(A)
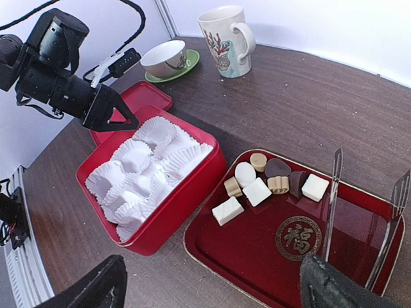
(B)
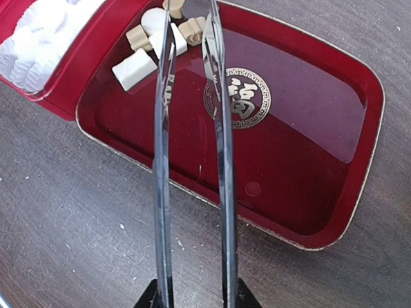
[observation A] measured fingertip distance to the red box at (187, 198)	18 centimetres.
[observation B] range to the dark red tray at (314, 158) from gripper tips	14 centimetres.
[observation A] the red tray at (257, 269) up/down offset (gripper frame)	Down by 12 centimetres.
